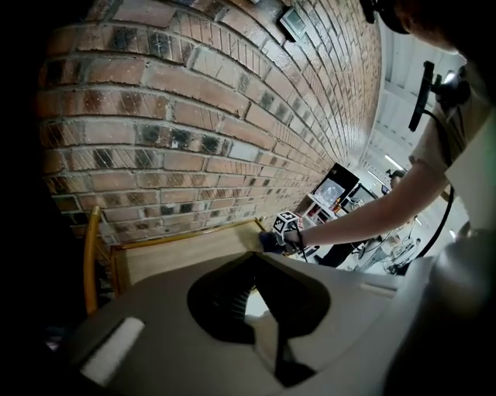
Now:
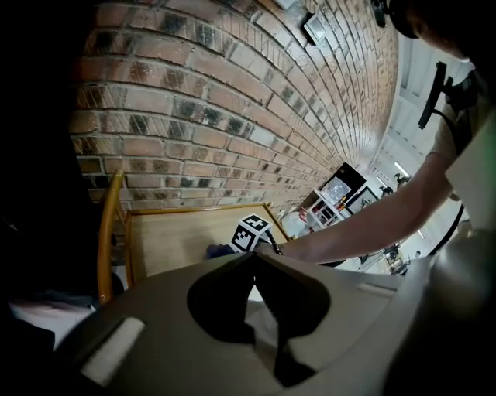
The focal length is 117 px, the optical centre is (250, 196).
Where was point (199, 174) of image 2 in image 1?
[179, 200]
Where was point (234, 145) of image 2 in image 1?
[213, 165]
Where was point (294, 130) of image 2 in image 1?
[279, 139]
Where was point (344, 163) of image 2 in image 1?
[335, 164]
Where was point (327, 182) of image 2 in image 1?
[320, 185]
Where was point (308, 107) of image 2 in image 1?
[292, 113]
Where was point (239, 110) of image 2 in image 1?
[212, 126]
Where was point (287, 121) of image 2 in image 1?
[270, 131]
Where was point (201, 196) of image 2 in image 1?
[185, 220]
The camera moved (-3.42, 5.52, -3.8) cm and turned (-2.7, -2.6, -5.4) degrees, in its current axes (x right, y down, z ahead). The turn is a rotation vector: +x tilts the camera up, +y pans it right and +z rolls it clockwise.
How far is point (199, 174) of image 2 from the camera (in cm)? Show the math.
In image 1: (179, 200)
Lens distortion: too large to triangulate
Estimated depth: about 40.4 cm
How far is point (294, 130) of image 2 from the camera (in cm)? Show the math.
In image 1: (279, 139)
Lens distortion: too large to triangulate
Estimated depth: about 45.5 cm
